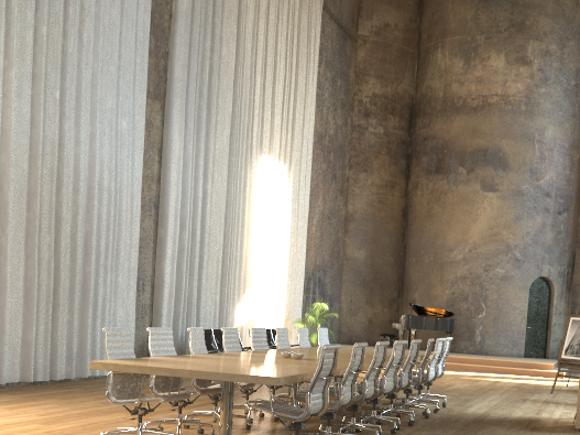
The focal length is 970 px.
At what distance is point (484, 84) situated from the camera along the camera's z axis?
26.9m

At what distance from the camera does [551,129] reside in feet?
87.7

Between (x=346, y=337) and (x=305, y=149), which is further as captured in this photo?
(x=346, y=337)

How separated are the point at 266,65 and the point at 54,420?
40.8 ft

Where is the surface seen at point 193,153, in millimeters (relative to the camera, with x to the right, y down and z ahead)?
(-1666, -1071, 17670)

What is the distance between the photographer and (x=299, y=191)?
23.4 metres

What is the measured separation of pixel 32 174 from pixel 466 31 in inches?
670

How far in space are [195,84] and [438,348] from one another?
7.13m

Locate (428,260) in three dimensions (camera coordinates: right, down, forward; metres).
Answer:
(3.90, 1.18, 27.31)

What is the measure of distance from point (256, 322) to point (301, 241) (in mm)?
3361

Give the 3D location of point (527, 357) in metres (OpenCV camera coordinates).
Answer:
(6.62, 3.83, 26.35)

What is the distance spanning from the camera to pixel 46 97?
13.4m

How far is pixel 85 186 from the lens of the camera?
14.4 meters

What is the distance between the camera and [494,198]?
2646 centimetres

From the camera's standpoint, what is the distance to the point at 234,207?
64.3 feet

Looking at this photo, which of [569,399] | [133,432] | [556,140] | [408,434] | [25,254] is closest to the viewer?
[133,432]

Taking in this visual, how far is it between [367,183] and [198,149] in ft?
35.9

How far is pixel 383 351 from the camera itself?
9799mm

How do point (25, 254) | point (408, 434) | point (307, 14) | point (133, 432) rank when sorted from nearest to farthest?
point (133, 432), point (408, 434), point (25, 254), point (307, 14)

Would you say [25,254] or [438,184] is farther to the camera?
[438,184]

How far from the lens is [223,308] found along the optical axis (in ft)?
62.6

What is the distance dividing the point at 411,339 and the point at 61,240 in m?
14.3
